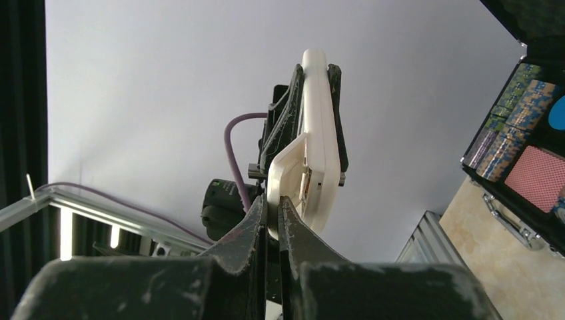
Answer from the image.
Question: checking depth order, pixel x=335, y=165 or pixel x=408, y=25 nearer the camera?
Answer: Pixel x=335, y=165.

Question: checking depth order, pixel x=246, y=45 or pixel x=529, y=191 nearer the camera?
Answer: Pixel x=529, y=191.

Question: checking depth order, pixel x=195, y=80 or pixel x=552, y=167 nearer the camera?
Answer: Pixel x=552, y=167.

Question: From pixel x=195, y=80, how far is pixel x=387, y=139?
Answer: 424 mm.

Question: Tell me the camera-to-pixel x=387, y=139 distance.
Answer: 606 mm.

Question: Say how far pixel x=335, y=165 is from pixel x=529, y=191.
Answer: 400 mm.

